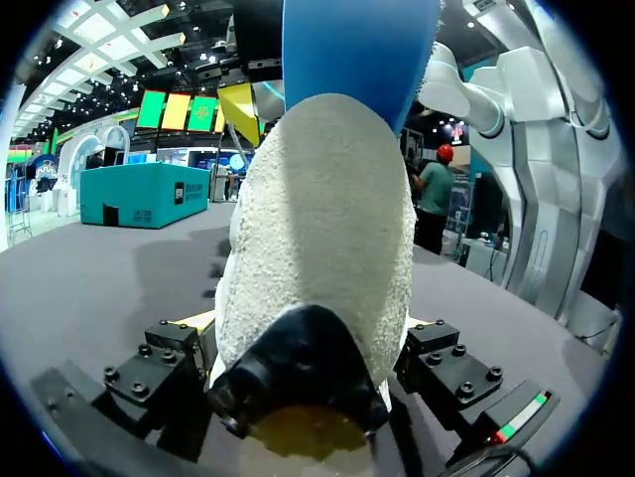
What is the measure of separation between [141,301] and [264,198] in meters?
0.167

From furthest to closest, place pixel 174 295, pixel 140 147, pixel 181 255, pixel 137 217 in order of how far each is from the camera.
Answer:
pixel 140 147
pixel 137 217
pixel 181 255
pixel 174 295

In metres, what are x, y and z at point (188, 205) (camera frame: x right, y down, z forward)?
(-0.340, -0.090, 0.509)

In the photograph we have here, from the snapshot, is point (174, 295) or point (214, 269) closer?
point (174, 295)

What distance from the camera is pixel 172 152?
4233mm

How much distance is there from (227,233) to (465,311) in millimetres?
418

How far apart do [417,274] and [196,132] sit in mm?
5817

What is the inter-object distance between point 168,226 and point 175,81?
5975 millimetres

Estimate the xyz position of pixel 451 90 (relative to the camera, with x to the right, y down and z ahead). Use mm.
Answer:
(330, -342, 314)

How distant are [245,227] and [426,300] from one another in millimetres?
221

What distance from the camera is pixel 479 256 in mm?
881

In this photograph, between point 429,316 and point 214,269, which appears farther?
point 214,269

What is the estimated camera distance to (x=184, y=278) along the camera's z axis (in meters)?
0.191

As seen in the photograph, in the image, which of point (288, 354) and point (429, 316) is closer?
point (288, 354)

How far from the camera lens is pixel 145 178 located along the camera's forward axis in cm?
32.2

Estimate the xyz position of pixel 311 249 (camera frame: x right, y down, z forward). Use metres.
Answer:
(0.000, 0.003, 0.055)

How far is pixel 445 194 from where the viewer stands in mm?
2033

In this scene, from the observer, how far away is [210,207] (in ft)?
2.473

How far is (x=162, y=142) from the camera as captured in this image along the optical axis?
4.038 m

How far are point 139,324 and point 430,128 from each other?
5.351m

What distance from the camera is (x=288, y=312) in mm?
49

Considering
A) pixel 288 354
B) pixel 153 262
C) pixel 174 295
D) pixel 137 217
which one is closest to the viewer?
pixel 288 354

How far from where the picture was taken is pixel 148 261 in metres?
0.209
